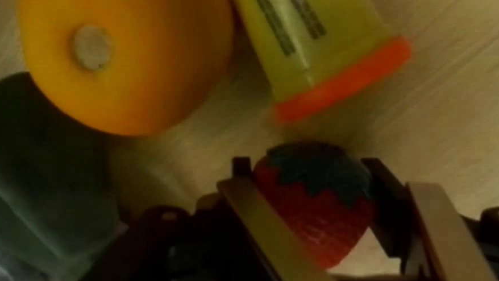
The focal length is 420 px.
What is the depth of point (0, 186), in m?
0.16
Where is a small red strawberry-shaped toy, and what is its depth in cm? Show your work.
Pixel: (311, 180)
Edge pixels: (283, 144), (360, 237)
Span in the image = sqrt((360 - 283)^2 + (237 - 144)^2) = 121 px
Real span: about 4.2 cm
Depth = focal length * real span / span in the image = 420 * 4.2 / 121 = 14.6 cm
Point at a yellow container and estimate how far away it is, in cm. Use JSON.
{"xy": [329, 48], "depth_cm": 12.4}
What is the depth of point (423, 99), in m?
0.17
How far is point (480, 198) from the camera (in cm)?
18.5
